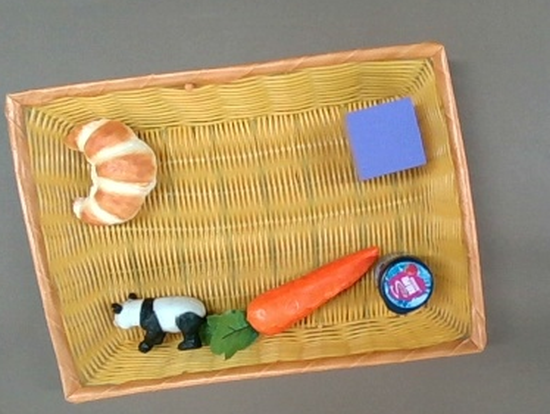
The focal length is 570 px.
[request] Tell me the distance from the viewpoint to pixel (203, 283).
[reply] 585 mm
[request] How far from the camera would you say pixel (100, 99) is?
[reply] 546 mm
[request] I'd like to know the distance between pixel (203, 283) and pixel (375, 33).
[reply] 303 mm
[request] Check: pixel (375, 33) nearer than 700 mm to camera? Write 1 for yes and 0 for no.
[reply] 1
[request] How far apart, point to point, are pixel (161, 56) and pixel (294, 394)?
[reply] 365 mm
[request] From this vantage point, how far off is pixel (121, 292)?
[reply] 592 mm
